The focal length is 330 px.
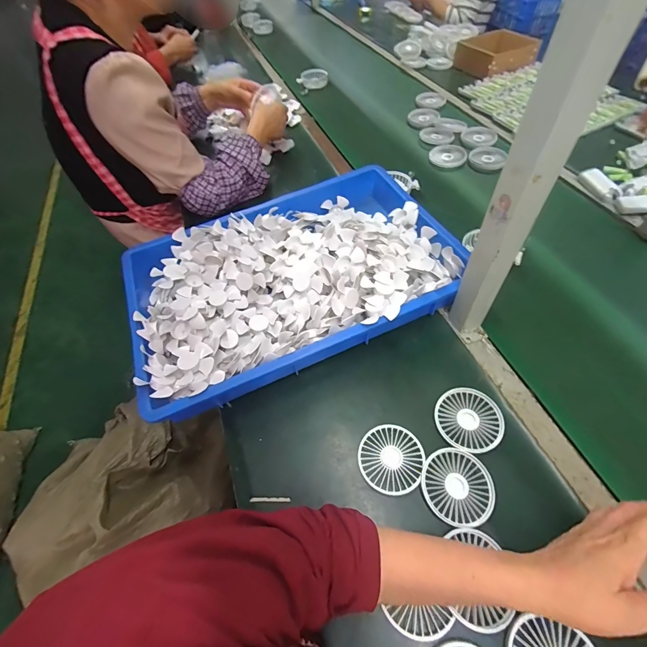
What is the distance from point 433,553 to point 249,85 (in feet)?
3.523

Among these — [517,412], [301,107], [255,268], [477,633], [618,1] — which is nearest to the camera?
[618,1]

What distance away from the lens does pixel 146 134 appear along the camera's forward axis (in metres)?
0.631

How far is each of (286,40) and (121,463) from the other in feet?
5.770

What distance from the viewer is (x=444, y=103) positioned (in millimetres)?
1010

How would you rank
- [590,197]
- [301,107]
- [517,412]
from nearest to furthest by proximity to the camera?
[517,412] < [590,197] < [301,107]

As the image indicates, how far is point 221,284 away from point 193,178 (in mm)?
287

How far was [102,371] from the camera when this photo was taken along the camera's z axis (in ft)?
4.823

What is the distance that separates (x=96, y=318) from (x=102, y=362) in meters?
0.210

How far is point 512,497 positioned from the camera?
40.4 cm

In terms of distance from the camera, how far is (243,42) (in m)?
1.451

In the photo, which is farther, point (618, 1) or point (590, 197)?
point (590, 197)

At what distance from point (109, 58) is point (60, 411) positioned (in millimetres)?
1396

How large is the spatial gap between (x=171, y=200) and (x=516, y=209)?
79.7cm

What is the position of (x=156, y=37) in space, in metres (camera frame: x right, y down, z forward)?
(-0.665, -1.136, 1.306)

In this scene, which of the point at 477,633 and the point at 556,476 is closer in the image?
the point at 477,633

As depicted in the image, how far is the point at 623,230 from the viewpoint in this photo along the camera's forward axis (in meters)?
0.644

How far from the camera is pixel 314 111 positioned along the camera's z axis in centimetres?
106.4

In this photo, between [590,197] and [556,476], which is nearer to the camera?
[556,476]

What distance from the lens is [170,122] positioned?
0.650m

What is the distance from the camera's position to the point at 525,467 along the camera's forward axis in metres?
0.419

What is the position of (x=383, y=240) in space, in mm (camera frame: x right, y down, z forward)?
(106, -146, 583)

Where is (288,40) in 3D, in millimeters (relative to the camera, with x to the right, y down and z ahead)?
(-154, -1238, 1441)
